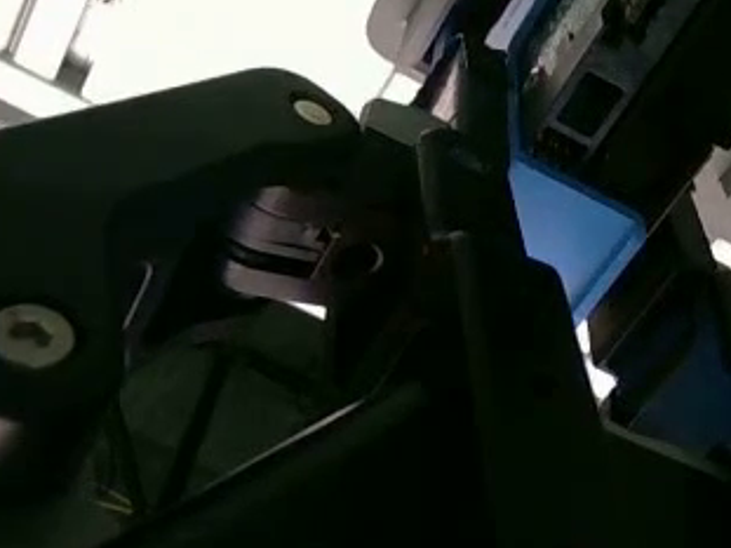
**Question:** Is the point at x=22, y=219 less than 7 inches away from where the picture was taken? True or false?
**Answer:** true

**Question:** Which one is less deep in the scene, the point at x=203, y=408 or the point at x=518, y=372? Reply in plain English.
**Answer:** Checking the point at x=203, y=408 against the point at x=518, y=372, the one with less depth is the point at x=518, y=372.

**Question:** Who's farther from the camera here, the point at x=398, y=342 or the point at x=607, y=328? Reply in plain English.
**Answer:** Between the point at x=398, y=342 and the point at x=607, y=328, the object deeper in the scene is the point at x=607, y=328.

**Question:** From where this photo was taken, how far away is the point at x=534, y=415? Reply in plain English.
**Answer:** In this image, the depth of the point at x=534, y=415 is roughly 3.0 inches.

